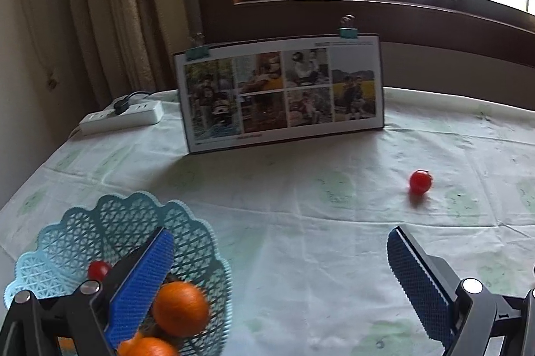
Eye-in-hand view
A puck slides from the blue lattice basket at (72, 245) horizontally toward the left border of the image. Will it go over the image's central vertical line?

no

If the robot turns its camera a little to the right, does the white power strip at (120, 123) move toward the middle of the view?

no

